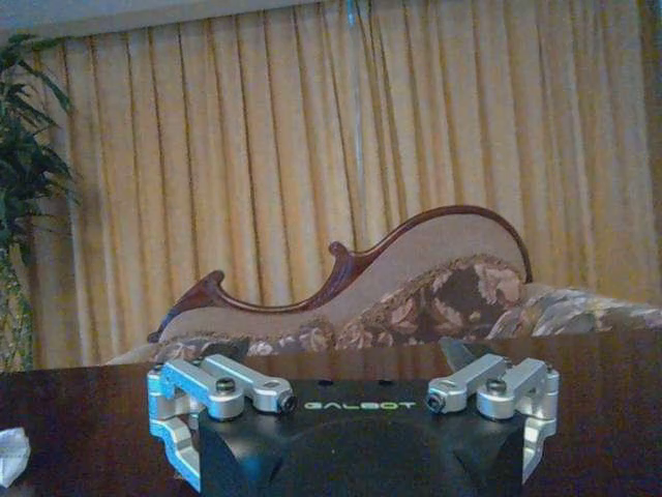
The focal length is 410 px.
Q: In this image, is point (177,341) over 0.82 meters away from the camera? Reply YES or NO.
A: YES
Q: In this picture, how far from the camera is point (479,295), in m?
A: 1.43 meters from the camera.
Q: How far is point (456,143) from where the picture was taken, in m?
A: 2.24 meters.
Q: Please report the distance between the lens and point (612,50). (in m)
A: That's 2.17 meters.
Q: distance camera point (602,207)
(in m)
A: Somewhere near 2.18 meters.
